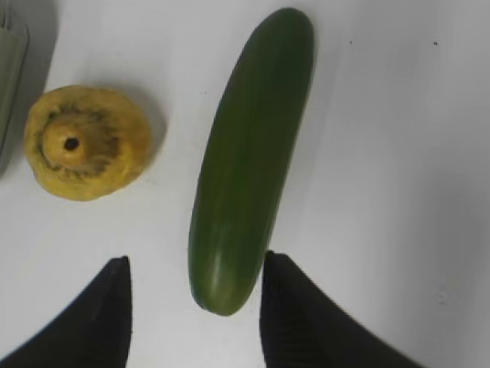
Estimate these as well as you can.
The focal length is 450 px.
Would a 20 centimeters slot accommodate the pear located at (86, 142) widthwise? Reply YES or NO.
YES
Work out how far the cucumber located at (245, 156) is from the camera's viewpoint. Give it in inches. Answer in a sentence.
Along the camera's viewing axis, the cucumber located at (245, 156) is 9.7 inches out.
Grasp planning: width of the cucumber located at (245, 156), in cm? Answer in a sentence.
The cucumber located at (245, 156) measures 4.8 centimeters across.
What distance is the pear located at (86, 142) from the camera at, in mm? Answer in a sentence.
The distance between the lens and the pear located at (86, 142) is 220 millimeters.
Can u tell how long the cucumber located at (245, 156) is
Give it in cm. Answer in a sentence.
The object referred to as the cucumber located at (245, 156) is roughly 17.9 centimeters long.
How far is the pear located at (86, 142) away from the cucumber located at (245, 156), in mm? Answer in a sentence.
The vector from the pear located at (86, 142) to the cucumber located at (245, 156) has a length of 85 millimeters.
